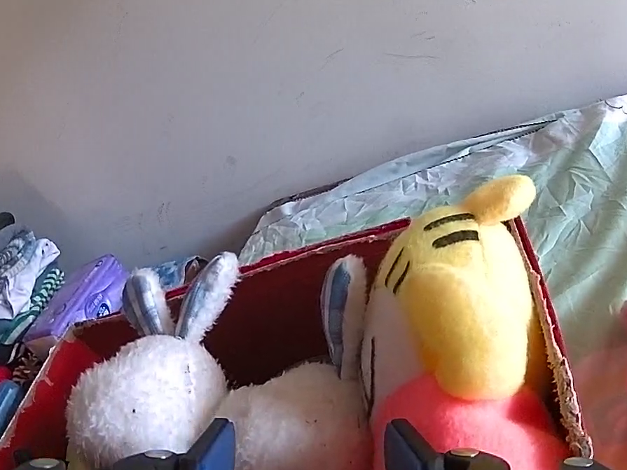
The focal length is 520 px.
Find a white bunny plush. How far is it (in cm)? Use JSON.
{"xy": [304, 440], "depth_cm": 18.8}
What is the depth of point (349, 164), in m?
0.68
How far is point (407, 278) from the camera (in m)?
0.17
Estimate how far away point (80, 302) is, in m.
0.64
